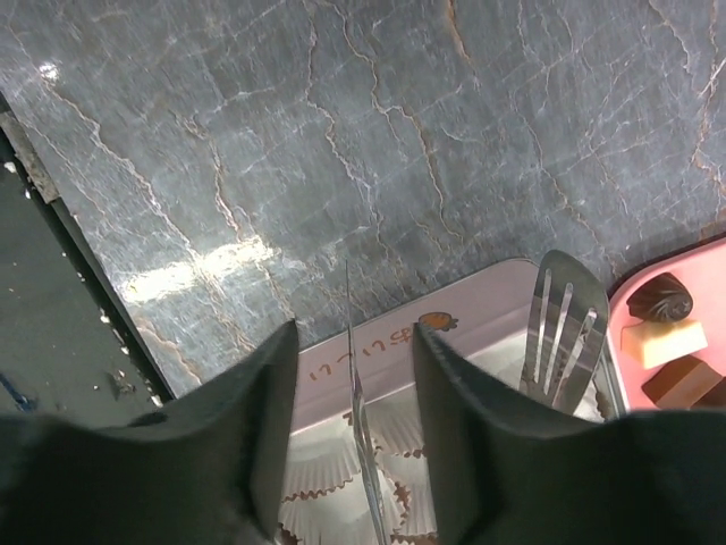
How far must the fingertips go to be at the pink tray at [699, 267] in m? Format: JSON
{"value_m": 0.206}
